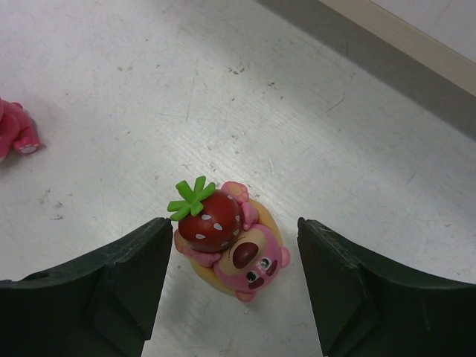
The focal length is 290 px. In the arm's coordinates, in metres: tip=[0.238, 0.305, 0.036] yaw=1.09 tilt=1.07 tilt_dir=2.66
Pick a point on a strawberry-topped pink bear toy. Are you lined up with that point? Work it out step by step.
Strawberry-topped pink bear toy: at (227, 242)
Where the gripper would land, going straight down: (230, 214)
Gap right in the image ≈ -0.001 m
Gap up in the image ≈ -0.014 m
Image right, in the arm's axes = (cos(yaw), sin(yaw)) = (cos(1.09), sin(1.09)) = (0.462, 0.887)
Image up, in the arm's axes = (-sin(yaw), cos(yaw)) = (-0.887, 0.462)
Move = gap right × image right + gap up × image up = -0.001 × (0.462, 0.887) + (-0.014) × (-0.887, 0.462) = (0.012, -0.007) m
New position = tip + move = (0.238, 0.305) + (0.012, -0.007) = (0.250, 0.298) m
Distance to move = √(0.012² + (-0.007)²) = 0.014 m
Lined up (within 0.02 m)? 0.014 < 0.02, so yes
